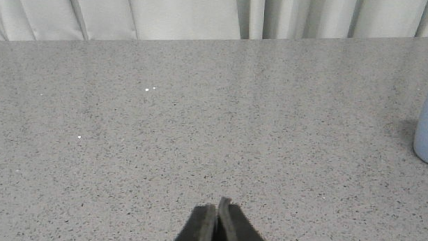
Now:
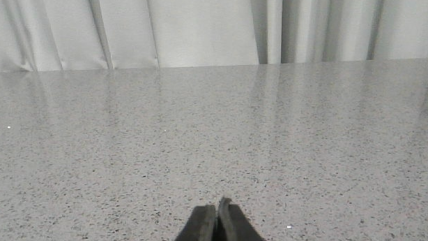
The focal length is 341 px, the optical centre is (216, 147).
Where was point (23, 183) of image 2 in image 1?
[18, 218]
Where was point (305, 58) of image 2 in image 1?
[287, 34]
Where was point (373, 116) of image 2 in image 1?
[338, 131]
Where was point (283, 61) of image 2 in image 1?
[264, 37]
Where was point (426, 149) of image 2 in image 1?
[376, 181]
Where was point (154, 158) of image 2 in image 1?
[136, 185]
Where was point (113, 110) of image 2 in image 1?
[93, 112]
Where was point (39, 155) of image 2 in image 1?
[28, 178]
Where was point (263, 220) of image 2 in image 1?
out of view
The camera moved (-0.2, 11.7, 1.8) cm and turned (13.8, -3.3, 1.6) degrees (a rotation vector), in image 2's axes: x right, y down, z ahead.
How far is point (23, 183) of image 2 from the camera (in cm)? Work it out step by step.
In image 1: (18, 218)
Lens distortion: small
With the camera's turn undone = (18, 218) rotated by (-13.8, 3.3, -1.6) degrees = (31, 312)
Shift in y = 312 - 183 = 129 px
Pixels from centre = 312 - 147 = 165 px
Depth = (focal length × move down - pixels from centre × move ahead) / shift = (341 × 11.7 - 165 × 1.8) / 129 = (3989.7 - 297) / 129 = 3692.7 / 129 = 28.6 cm
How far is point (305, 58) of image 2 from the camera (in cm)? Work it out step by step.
In image 1: (287, 34)
Lens distortion: small
With the camera's turn undone = (287, 34) rotated by (-13.8, 3.3, -1.6) degrees = (302, 117)
Shift in y = 117 - 58 = 59 px
Pixels from centre = 117 - 147 = -30 px
Depth = (focal length × move down - pixels from centre × move ahead) / shift = (341 × 11.7 - (-30) × 1.8) / 59 = (3989.7 - (-54)) / 59 = 4043.7 / 59 = 68.5 cm
